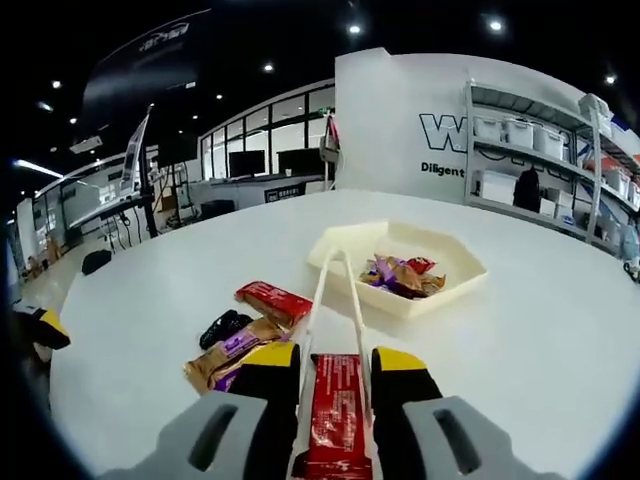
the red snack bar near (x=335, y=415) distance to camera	0.3 feet
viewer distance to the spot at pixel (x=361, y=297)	0.6 feet
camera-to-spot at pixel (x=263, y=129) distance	12.1 feet
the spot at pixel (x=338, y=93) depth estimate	7.2 feet
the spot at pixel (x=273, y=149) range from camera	12.2 feet
